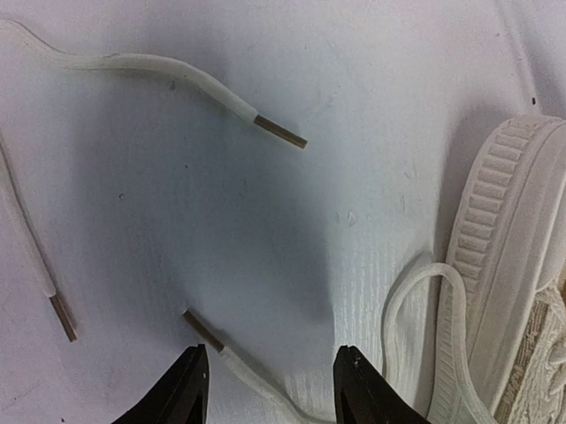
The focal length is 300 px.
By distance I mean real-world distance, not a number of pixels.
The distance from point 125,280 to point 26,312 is 0.050 meters.
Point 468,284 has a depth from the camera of 0.089 meters.
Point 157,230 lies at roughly 0.094 meters from the camera.
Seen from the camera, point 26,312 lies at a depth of 0.086 meters.
